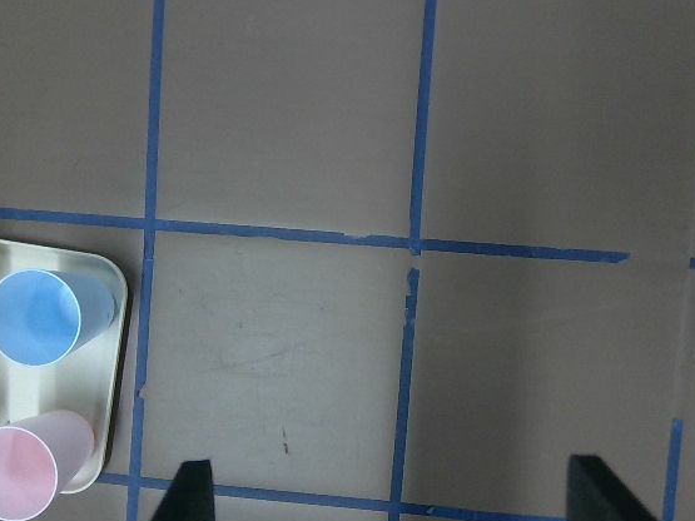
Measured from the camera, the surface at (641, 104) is 20 in away.
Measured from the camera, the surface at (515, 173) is 20 in away.
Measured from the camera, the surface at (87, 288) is 19 in away.
